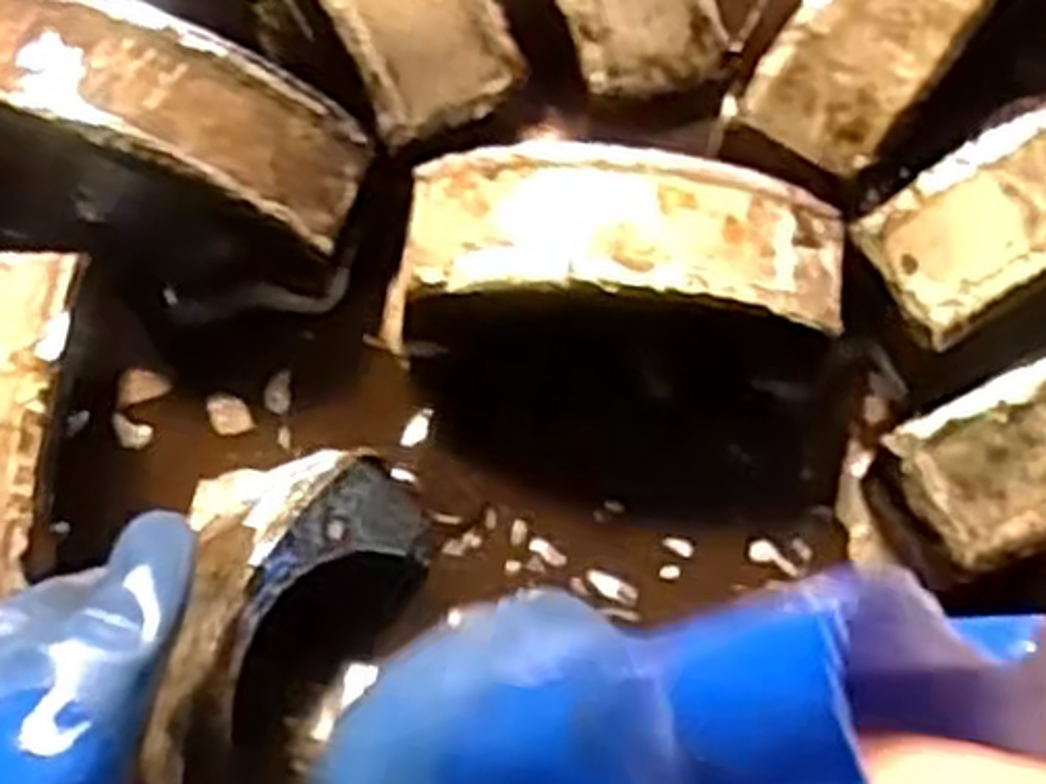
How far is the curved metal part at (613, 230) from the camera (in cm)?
56.3
